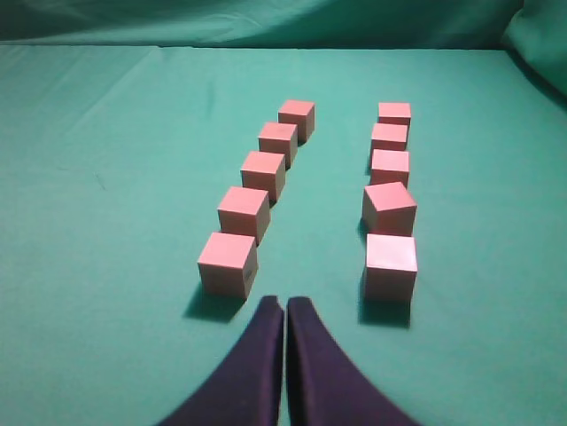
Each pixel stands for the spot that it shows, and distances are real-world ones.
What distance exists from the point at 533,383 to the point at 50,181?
40.6 centimetres

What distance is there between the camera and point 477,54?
2.002ft

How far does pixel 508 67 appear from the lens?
0.568 meters

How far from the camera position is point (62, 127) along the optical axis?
1.629ft

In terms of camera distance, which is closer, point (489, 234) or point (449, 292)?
point (449, 292)

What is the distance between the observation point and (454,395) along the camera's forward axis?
226 millimetres

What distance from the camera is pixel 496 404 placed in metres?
0.221

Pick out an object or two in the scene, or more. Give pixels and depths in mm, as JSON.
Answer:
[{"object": "green table", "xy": [107, 223], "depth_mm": 348}]

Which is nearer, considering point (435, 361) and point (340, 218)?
point (435, 361)

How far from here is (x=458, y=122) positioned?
45.9cm

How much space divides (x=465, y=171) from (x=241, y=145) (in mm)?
212

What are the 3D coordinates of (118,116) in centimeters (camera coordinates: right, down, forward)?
(-19.6, -9.4, 51.2)

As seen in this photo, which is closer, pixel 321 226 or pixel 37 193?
pixel 321 226

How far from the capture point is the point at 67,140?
0.470m

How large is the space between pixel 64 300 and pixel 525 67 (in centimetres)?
58.0

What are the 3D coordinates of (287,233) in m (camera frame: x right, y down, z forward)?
(0.001, 0.028, 0.325)

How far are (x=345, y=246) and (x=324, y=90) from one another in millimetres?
283

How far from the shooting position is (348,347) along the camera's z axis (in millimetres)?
250
